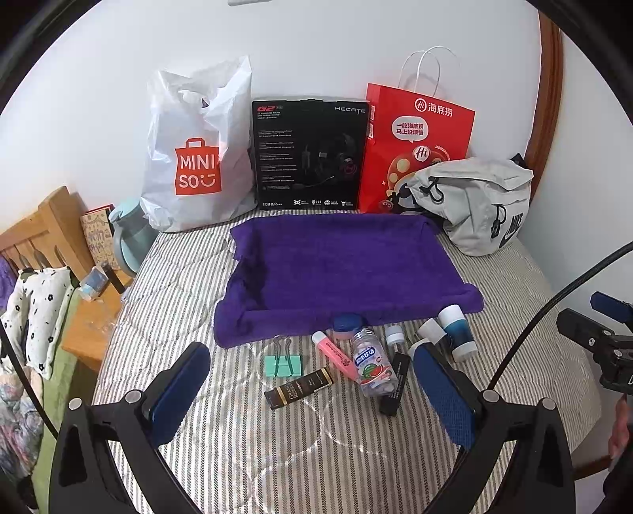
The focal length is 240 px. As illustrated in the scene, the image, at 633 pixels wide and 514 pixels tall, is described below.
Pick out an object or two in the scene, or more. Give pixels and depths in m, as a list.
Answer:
- watermelon label [374,365]: 0.237 m
- pink tube [334,351]: 0.280 m
- blue-lidded jar [345,324]: 0.282 m
- mint-green binder clip [283,362]: 0.276 m

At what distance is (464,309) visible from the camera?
317mm

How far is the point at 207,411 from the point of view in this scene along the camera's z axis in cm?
22.7

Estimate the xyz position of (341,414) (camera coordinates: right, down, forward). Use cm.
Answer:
(3.1, 15.5, 23.4)

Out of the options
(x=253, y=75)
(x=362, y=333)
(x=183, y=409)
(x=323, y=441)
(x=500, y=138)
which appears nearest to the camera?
(x=183, y=409)

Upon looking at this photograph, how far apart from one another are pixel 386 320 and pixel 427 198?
25.3 cm

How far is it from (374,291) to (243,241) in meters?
0.219

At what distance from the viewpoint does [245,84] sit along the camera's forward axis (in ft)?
1.013

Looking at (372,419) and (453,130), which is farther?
(453,130)

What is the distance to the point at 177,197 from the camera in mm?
379

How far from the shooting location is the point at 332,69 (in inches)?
13.84

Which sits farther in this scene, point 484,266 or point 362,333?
point 484,266

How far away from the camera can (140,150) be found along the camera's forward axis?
426 millimetres

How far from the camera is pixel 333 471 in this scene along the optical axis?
18.7 cm

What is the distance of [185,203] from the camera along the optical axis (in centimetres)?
39.1

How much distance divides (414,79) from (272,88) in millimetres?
301

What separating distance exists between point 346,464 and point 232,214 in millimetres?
456

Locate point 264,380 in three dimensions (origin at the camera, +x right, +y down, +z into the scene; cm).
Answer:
(-5.7, 12.5, 26.2)
